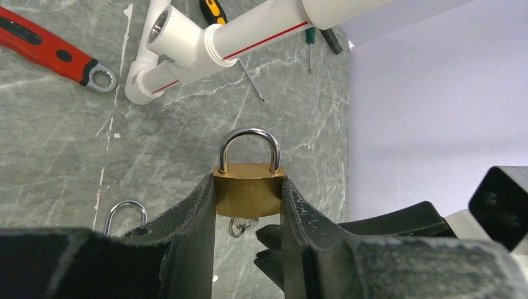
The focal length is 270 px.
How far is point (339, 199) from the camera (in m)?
0.680
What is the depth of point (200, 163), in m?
0.399
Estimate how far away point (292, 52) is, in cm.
59.6
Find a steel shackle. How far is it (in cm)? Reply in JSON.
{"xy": [248, 131], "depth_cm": 12.3}
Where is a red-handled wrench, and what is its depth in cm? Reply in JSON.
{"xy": [45, 49], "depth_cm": 26.5}
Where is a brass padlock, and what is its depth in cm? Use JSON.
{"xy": [248, 183], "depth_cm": 13.2}
